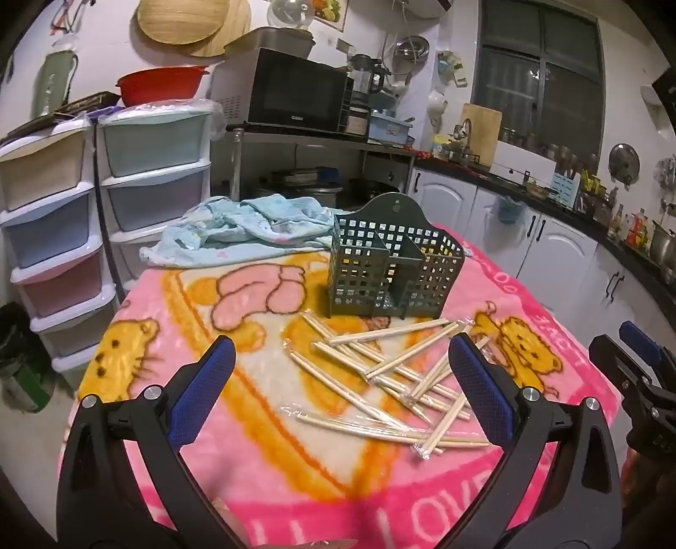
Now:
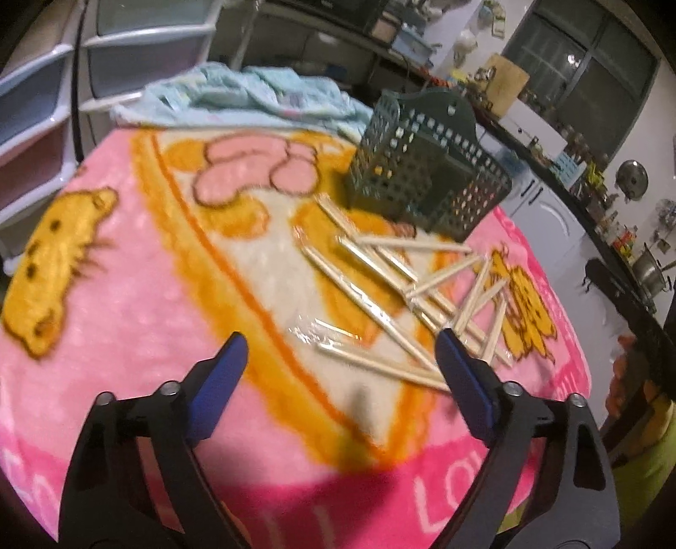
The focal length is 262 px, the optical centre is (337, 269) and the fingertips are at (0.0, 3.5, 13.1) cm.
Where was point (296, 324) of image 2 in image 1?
[283, 404]
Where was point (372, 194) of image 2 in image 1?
[343, 302]
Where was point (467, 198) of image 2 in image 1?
[429, 280]
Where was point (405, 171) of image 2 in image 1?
[363, 278]
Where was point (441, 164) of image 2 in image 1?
[390, 263]
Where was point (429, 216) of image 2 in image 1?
[398, 305]
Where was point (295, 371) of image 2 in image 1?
[282, 433]
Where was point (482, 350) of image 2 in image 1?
[448, 407]
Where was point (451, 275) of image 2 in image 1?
[422, 349]
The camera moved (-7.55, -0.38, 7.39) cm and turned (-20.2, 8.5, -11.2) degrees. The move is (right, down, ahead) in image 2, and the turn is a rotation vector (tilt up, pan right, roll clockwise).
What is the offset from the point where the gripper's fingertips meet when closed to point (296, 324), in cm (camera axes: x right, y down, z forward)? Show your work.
Match in image 1: (283, 404)
Lens distortion: too large to triangulate
Estimated depth ≈ 16.6 cm
Right of the camera ≈ -2.7 cm
Down from the camera ≈ 3.6 cm
Offset = (right, down, depth) - fingertips = (-2.7, 3.6, 16.6) - (0.0, 3.5, 13.1) = (-2.7, 0.1, 3.5) cm
Between the fingers? no
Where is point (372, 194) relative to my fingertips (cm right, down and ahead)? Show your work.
Match in image 1: (343, 302)
Lens distortion: small
With the camera's turn undone = (343, 302) rotated by (20.2, -8.5, 11.2) degrees = (306, 205)
Disparity in x = 306 - 372 = -66 px
Pixels from centre = 306 - 337 = -31 px
Depth = (focal length · move right - pixels from centre · move ahead) / disparity = (262 · (-7.55) - (-31) · 7.39) / (-66) = (-1978.1 - (-229.09)) / (-66) = -1749.01 / (-66) = 26.5 cm
Right of the camera ≈ 3.6 cm
Down from the camera ≈ -7.8 cm
Offset = (right, down, depth) - fingertips = (3.6, -7.8, 26.5) - (0.0, 3.5, 13.1) = (3.6, -11.3, 13.4) cm
Between the fingers? no
